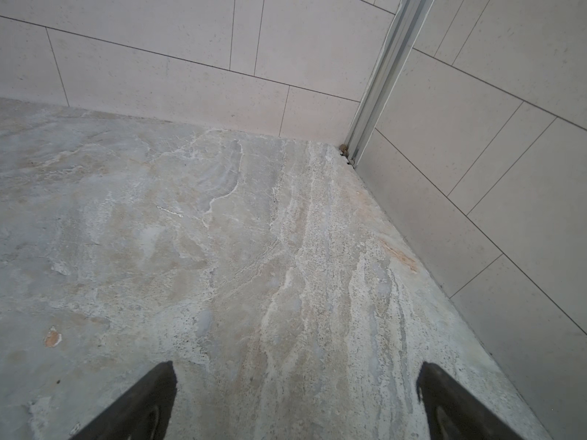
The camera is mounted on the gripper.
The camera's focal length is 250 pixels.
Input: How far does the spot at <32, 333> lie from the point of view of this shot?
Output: Around 6.0 inches.
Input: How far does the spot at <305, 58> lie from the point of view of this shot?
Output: Around 15.7 inches.
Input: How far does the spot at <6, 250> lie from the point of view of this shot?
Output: Around 7.2 inches.
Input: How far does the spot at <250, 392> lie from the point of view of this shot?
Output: Around 6.1 inches.
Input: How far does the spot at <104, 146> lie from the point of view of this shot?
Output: Around 11.7 inches.
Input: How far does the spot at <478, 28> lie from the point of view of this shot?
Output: Around 12.0 inches.
